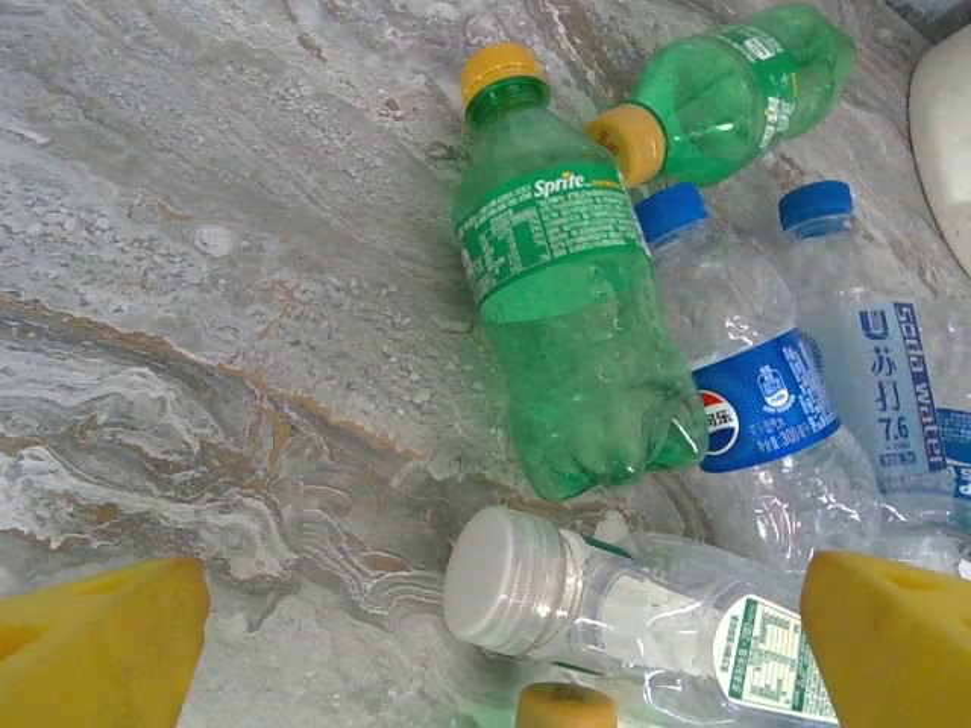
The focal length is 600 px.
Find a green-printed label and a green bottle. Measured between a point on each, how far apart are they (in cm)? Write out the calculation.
Green-printed label: pixel (565, 211), depth ≈ 18.0 cm
Green bottle: pixel (604, 402), depth ≈ 17.3 cm
Difference across the image ≈ 5.8 cm
Depth difference = 18.0 - 17.3 = 0.7 cm
Distance = sqrt(difference across the image^2 + depth difference^2) = sqrt(5.8^2 + 0.7^2) = 5.8 cm
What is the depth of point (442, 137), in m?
0.230
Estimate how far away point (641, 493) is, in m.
0.246
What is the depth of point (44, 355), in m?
0.157
